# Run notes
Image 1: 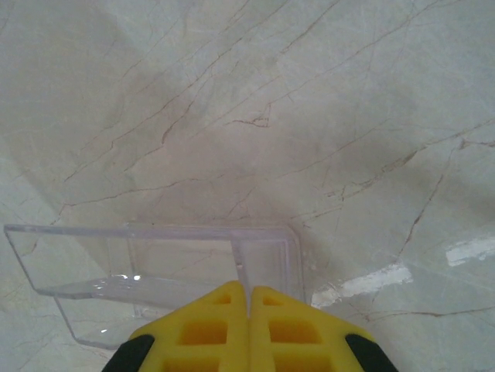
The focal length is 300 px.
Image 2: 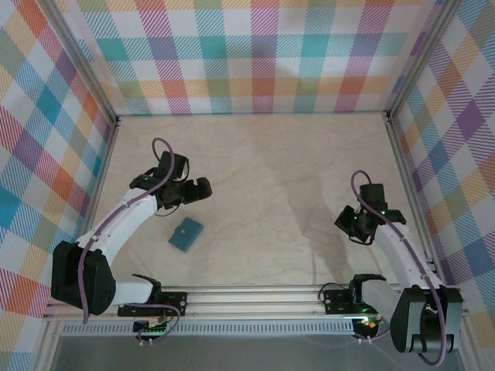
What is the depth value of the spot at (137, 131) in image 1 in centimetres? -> 16.4 cm
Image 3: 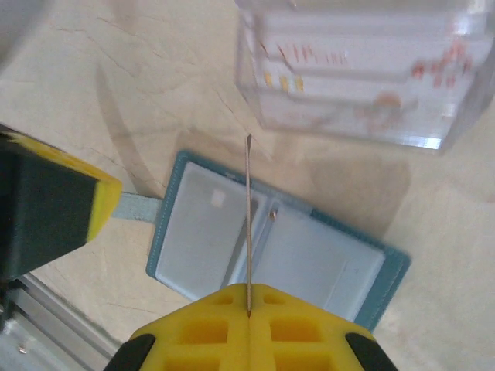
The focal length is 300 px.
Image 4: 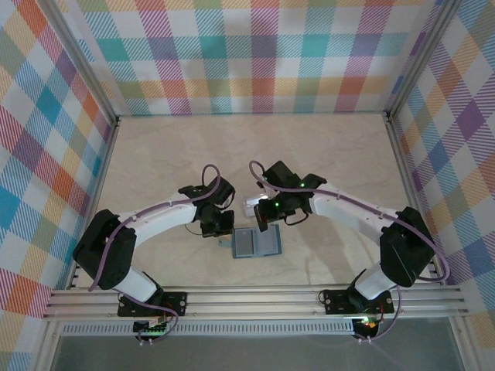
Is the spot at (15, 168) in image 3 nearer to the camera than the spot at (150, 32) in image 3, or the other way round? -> the spot at (15, 168) in image 3
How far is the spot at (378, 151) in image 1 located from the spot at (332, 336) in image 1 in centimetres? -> 8.4 cm
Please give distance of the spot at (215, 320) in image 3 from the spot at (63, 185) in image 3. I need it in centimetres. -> 10.4 cm
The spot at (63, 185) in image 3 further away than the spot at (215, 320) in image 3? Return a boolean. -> true
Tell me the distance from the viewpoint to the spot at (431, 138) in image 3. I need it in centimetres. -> 15.7 cm
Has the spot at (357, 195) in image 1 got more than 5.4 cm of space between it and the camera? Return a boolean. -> true
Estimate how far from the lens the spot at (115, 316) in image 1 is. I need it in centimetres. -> 20.1 cm
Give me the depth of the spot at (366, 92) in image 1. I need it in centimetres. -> 12.0 cm
